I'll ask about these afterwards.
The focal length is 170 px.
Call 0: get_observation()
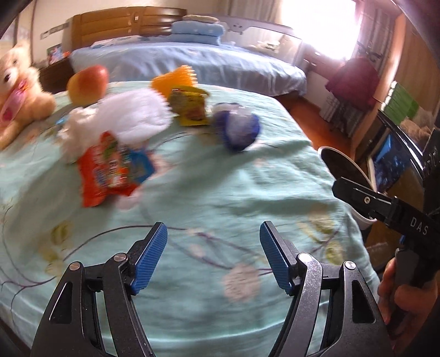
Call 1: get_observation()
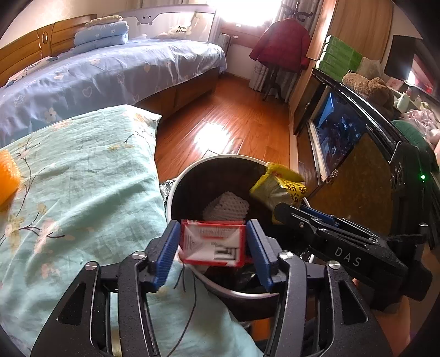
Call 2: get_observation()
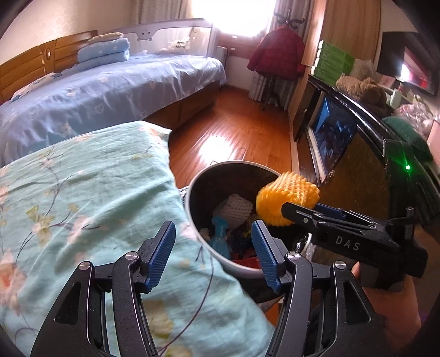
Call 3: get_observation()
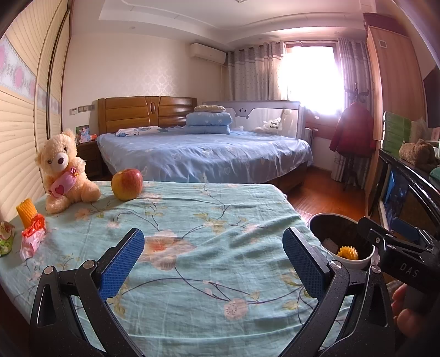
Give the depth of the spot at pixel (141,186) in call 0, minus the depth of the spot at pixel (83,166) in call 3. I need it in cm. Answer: -22.8 cm
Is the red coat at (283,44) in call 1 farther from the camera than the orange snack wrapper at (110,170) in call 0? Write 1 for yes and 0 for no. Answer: 1
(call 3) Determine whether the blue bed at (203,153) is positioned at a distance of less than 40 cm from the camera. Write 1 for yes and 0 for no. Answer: 0
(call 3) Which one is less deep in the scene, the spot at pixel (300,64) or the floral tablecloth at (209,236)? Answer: the floral tablecloth at (209,236)
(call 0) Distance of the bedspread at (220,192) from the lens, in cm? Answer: 16.4 cm
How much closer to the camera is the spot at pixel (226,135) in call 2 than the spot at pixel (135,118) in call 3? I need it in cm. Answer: 96.8 cm
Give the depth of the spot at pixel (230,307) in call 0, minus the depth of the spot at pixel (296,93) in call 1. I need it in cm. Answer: -137.5 cm
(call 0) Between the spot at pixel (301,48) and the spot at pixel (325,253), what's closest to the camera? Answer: the spot at pixel (325,253)
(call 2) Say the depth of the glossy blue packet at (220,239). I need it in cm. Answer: 29.5 cm
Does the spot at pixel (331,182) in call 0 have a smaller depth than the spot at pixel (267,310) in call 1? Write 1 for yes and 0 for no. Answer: 0
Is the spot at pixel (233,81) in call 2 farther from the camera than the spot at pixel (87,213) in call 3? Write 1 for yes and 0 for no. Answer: 1
